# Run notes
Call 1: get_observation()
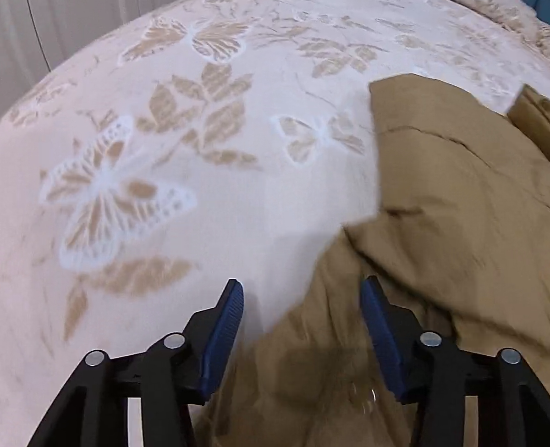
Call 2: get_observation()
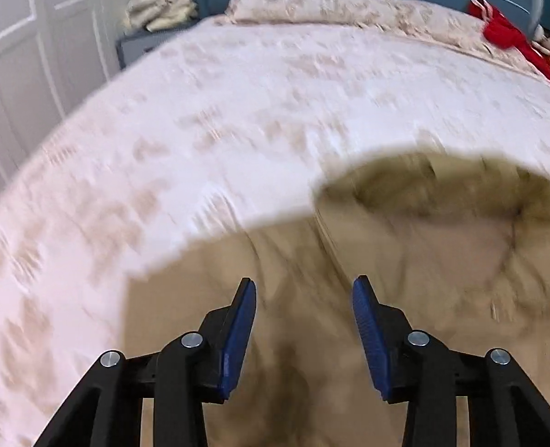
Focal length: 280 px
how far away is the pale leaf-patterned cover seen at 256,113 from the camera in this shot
About 14.6 inches
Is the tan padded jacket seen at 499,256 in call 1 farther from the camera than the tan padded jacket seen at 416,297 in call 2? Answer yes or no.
No
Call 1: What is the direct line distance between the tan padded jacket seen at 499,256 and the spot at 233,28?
About 12.9 inches
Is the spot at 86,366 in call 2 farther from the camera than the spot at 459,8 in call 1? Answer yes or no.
No
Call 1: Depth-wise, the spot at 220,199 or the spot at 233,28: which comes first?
The spot at 220,199
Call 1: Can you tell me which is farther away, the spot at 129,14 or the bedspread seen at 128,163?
The spot at 129,14
